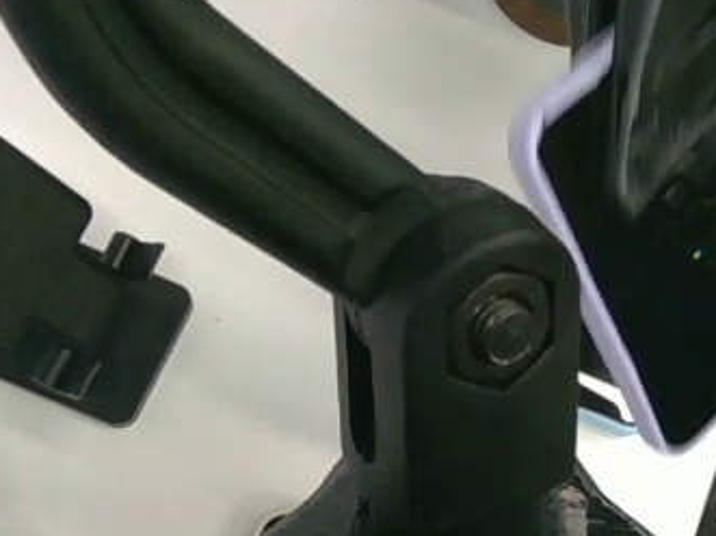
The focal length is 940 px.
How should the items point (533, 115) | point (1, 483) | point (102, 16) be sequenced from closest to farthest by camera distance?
point (102, 16)
point (533, 115)
point (1, 483)

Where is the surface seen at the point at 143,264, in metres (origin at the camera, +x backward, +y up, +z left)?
(-0.390, 0.001, 0.084)

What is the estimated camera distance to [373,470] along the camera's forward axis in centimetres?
9.6

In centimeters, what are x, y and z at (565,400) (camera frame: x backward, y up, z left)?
(-9.4, -1.4, -2.2)

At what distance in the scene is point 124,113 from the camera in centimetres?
8.0

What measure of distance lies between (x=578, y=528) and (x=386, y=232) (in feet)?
0.12

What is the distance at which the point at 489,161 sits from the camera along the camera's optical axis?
0.48m

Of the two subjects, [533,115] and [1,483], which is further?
[1,483]

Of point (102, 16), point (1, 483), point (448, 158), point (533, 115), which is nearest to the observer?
point (102, 16)

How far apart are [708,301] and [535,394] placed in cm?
23.3

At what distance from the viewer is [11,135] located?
0.47m

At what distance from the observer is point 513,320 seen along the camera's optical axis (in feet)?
0.29

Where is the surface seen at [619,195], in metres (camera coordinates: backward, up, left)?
(-0.270, 0.021, -0.077)

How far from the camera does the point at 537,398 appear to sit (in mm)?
93

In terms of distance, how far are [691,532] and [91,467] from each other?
0.898ft

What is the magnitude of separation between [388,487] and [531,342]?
21mm

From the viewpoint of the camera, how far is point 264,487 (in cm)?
41.7

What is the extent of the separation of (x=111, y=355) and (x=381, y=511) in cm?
34.7

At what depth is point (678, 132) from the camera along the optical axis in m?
0.27

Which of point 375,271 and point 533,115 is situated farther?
point 533,115

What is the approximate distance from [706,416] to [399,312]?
26.5cm

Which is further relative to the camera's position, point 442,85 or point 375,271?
point 442,85

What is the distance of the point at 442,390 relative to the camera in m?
0.09
